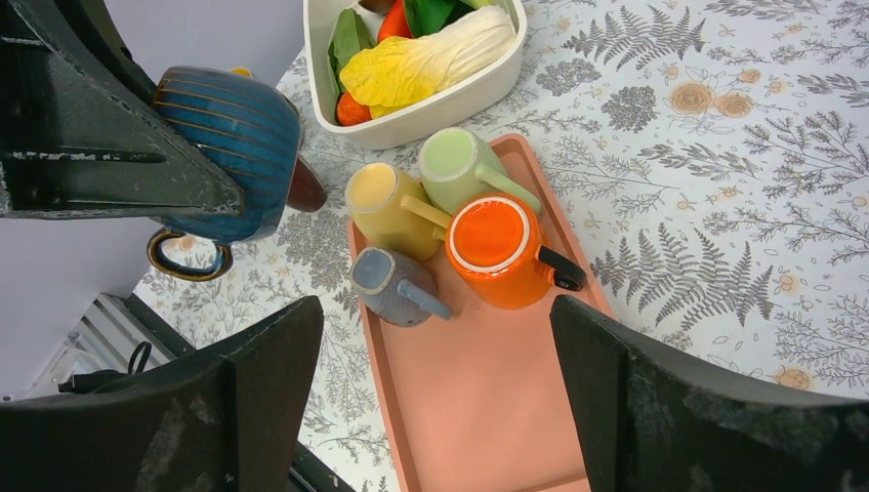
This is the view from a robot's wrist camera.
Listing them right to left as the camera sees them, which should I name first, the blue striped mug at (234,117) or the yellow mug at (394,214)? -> The yellow mug
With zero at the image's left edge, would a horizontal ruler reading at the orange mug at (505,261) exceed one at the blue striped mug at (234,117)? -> Yes
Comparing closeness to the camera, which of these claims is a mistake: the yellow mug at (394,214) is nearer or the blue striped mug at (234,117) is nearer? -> The yellow mug is nearer
